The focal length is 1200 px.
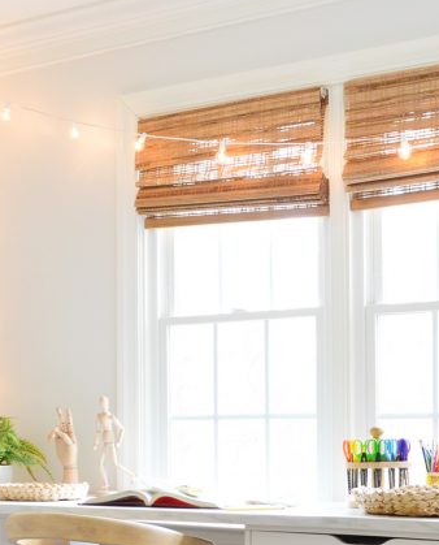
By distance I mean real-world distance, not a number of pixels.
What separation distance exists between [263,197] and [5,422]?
121 centimetres

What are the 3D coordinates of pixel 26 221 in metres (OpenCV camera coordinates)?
(-0.74, -0.19, 4.58)

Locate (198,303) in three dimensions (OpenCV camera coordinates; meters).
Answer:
(-0.08, 0.11, 4.25)

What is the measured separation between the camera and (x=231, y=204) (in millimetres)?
4137

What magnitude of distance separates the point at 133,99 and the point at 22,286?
2.68 feet

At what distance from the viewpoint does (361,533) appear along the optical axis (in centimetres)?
301

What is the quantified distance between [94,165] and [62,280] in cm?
43

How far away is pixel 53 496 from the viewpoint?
148 inches

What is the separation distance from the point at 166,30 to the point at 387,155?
99cm

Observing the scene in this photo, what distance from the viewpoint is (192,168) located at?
4.22m

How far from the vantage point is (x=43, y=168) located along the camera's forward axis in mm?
4572

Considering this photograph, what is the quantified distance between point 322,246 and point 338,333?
0.97 feet

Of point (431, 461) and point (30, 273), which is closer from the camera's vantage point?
point (431, 461)

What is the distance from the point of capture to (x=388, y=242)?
3907 mm

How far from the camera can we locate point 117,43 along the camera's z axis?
176 inches

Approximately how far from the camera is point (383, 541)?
9.83 feet

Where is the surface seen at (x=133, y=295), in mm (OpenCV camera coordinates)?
(-309, 84, 4294)

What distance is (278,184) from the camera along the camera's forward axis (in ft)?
13.2

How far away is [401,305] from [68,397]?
1.31 meters
